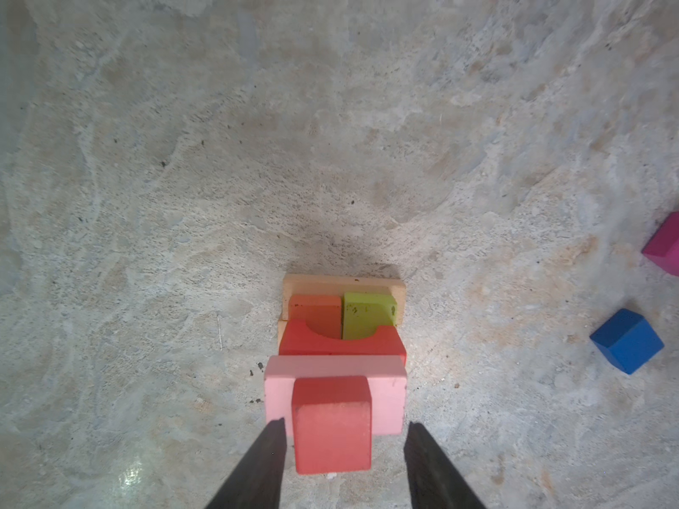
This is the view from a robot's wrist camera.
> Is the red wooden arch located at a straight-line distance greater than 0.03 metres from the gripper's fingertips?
Yes
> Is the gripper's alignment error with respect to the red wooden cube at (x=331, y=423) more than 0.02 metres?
No
